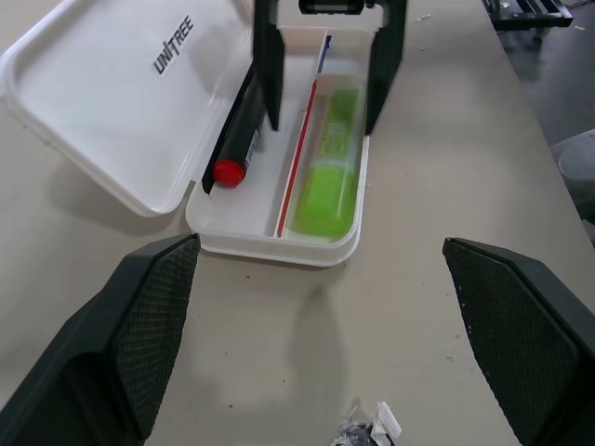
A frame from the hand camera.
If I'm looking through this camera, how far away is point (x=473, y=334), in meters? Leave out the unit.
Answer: 0.088
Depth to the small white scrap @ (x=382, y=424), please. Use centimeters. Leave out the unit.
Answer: 14.2
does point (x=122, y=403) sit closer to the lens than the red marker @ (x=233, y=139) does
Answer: Yes
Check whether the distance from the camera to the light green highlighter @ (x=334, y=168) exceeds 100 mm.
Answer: Yes
